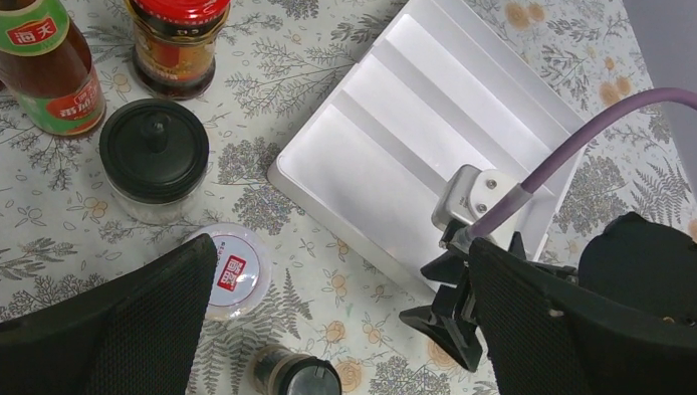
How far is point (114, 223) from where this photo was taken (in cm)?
33.7

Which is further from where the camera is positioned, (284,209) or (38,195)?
(284,209)

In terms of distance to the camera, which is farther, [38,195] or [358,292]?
[358,292]

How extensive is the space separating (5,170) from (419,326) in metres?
0.344

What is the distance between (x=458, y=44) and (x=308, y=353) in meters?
0.377

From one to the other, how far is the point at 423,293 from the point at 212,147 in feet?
0.777

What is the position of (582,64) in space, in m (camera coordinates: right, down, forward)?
(0.329, -0.187, 0.599)

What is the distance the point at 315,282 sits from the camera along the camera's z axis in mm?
389

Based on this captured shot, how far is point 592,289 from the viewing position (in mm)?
210

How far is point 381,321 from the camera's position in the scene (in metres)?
0.406

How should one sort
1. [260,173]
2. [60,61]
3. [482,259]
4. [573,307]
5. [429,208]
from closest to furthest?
[573,307], [482,259], [60,61], [260,173], [429,208]

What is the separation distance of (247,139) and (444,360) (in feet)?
0.928

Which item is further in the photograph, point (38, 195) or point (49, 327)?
point (38, 195)

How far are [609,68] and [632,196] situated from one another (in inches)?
7.53

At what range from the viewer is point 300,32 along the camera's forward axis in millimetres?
436

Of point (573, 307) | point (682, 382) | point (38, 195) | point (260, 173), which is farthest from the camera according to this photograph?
point (260, 173)

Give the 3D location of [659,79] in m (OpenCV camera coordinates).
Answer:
(0.514, -0.194, 0.701)

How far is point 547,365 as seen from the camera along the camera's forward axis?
93 mm

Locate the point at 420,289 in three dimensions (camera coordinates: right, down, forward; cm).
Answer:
(6.8, 8.7, 40.9)

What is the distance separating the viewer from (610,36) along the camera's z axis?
0.640m

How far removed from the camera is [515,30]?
1.842 feet

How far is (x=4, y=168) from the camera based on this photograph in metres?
0.316

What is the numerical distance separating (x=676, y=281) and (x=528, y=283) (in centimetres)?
14.1
